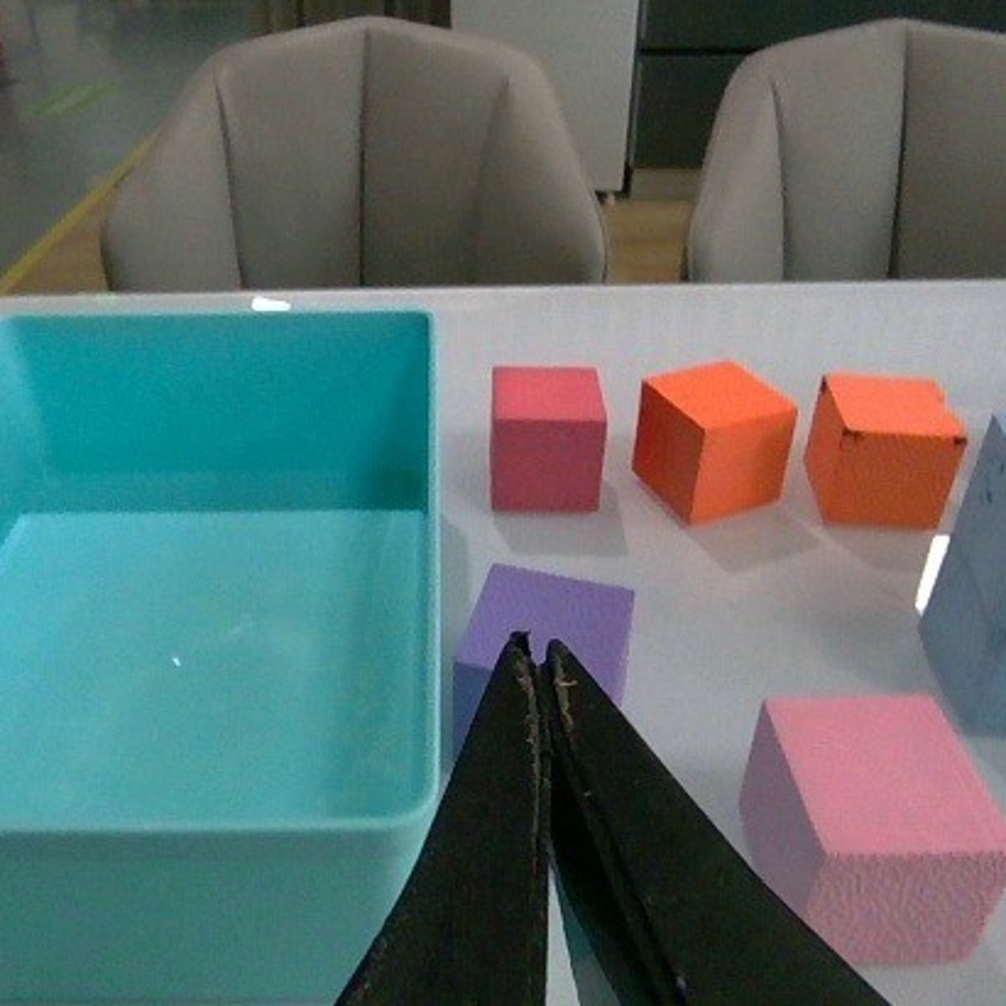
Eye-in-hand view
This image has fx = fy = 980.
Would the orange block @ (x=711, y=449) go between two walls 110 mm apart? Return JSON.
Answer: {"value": true}
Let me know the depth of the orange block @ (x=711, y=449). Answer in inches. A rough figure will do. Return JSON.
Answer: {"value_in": 19}
